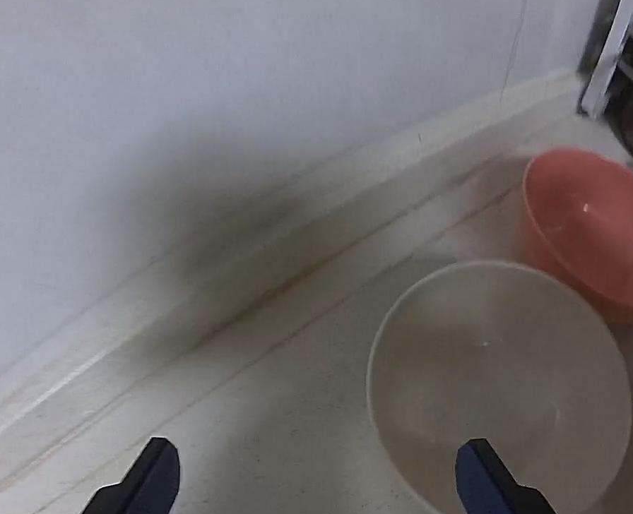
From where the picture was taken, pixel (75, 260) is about 175 mm away.
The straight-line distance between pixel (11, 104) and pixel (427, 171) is 243 mm.
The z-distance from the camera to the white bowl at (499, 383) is 216 mm.
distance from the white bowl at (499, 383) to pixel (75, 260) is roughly 224 mm
